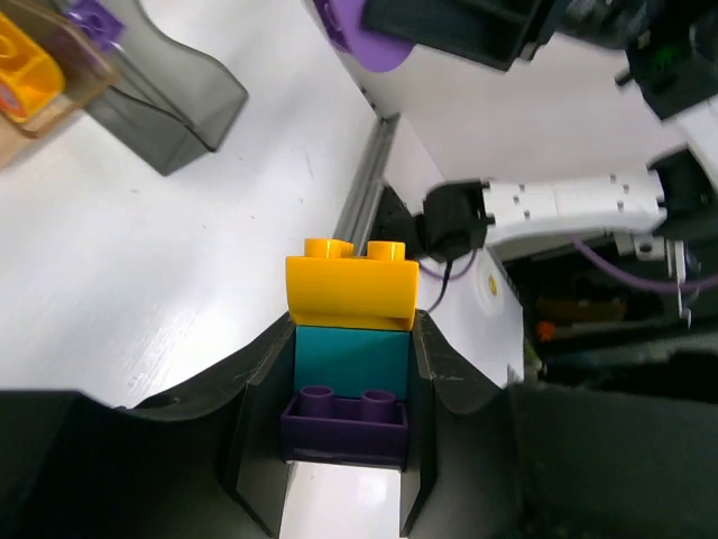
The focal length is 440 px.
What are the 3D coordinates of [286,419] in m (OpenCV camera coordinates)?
(-0.018, 0.035, 0.107)

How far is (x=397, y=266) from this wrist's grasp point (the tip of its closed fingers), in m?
0.044

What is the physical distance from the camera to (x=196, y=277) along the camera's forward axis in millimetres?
358

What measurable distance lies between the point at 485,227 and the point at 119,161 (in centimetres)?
36.9

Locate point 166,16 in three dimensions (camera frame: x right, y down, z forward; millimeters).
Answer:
(-176, -235, 398)

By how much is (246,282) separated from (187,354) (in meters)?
0.088

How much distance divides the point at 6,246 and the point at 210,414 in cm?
26.9

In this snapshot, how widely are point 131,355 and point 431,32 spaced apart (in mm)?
271

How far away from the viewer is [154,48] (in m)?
0.340

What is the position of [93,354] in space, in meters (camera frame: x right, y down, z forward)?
(-0.170, 0.052, 0.281)

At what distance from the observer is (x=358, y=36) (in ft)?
0.636

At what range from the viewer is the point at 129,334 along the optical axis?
302mm

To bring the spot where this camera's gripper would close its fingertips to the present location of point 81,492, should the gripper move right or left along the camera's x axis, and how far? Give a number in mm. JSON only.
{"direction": "left", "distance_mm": 21}

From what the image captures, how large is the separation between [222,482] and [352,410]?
45 mm

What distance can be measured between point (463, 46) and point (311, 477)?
361 mm

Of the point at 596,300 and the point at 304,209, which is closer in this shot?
the point at 304,209

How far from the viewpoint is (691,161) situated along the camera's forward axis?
474 mm

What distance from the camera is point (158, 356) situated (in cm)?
31.5

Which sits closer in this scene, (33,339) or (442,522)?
(442,522)

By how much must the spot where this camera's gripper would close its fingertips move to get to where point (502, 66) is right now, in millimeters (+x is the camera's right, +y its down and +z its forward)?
(79, -122, 74)

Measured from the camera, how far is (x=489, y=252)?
3.256 ft

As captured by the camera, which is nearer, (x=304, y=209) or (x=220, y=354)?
(x=220, y=354)

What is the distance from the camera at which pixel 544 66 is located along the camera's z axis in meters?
0.663

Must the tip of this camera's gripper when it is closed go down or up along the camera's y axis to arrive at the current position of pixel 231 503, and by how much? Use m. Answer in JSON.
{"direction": "down", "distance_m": 0.024}

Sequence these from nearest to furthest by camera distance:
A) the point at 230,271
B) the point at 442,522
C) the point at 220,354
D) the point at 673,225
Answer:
1. the point at 442,522
2. the point at 220,354
3. the point at 230,271
4. the point at 673,225

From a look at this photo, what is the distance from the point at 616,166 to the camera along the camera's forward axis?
0.760 metres

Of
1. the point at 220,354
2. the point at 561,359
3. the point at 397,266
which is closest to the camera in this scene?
the point at 397,266
